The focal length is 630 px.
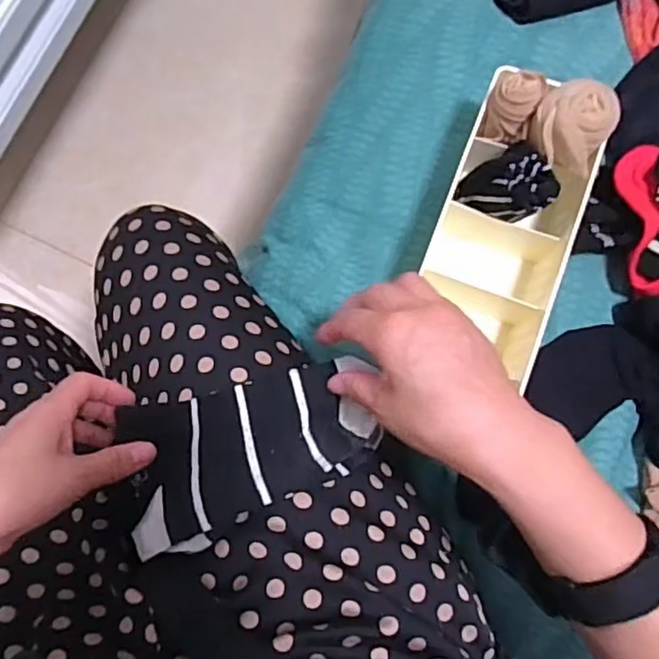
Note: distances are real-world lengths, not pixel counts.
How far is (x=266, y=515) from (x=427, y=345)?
14.4 centimetres

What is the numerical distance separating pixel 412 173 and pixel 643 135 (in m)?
0.19

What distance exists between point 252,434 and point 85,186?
2.508 feet

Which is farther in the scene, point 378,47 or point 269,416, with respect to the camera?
point 378,47

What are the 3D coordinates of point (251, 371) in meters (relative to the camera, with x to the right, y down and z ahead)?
(-0.052, 0.029, 0.413)

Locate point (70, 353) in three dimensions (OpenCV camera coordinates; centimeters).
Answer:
(-23.9, 2.3, 56.5)

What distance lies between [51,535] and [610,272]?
0.46 meters

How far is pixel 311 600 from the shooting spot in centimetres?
35.8

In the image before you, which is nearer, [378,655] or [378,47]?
[378,655]

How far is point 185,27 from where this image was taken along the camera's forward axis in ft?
3.57

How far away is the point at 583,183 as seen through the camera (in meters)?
0.45

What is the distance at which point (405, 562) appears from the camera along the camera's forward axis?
0.38 meters

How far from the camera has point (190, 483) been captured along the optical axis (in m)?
0.38

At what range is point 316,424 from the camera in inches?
15.50

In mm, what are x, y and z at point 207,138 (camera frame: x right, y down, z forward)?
(-200, -308, 1020)

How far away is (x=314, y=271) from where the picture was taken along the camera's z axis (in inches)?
19.93

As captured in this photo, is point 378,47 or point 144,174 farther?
point 144,174

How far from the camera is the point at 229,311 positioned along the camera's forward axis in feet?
1.43

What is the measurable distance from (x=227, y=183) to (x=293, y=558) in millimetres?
772

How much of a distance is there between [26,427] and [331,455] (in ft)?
0.58

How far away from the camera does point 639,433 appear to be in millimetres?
490

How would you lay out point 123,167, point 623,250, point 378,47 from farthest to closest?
point 123,167, point 378,47, point 623,250

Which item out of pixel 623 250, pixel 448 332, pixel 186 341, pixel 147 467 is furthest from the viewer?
pixel 623 250
